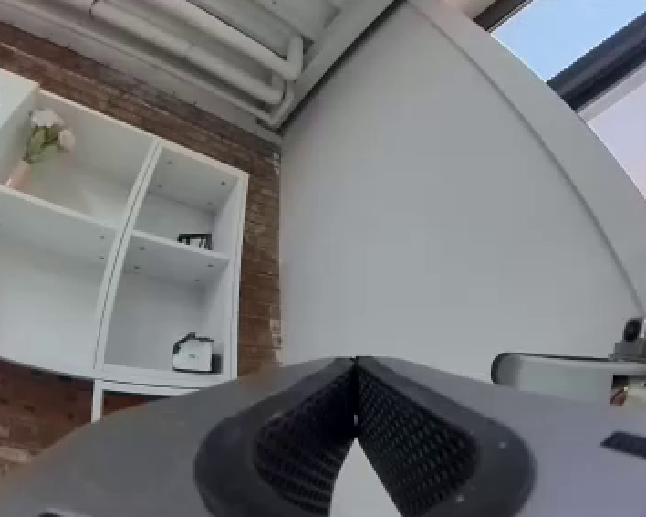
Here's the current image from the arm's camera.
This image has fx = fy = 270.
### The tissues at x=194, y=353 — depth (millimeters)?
That's 586 millimeters.

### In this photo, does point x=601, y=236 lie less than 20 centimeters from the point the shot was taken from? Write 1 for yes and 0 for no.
0

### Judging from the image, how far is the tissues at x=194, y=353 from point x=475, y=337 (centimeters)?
roughly 60.5 centimeters

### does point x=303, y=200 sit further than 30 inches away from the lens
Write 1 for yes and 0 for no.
1

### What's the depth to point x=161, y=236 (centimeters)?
Roughly 88.6 centimeters.

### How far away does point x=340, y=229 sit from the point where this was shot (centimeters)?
Roughly 97.0 centimeters from the viewpoint.

